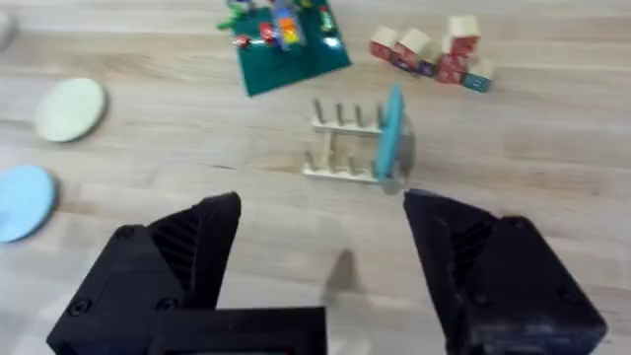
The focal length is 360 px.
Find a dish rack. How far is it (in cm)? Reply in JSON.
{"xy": [343, 148], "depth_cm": 47.7}
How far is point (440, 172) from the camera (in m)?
0.445
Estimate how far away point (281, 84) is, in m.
0.527
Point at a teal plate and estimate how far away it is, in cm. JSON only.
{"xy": [395, 140], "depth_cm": 35.7}
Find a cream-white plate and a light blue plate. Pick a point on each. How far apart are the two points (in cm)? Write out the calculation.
Cream-white plate: pixel (72, 108), depth ≈ 56.9 cm
Light blue plate: pixel (21, 201), depth ≈ 52.1 cm
Difference in the image plane ≈ 14.9 cm
Depth difference = 56.9 − 52.1 = 4.8 cm
Straight-line distance = √(difference in the image plane² + depth difference²) = √(14.9² + 4.8²) = 15.7 cm
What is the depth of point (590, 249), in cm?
38.9
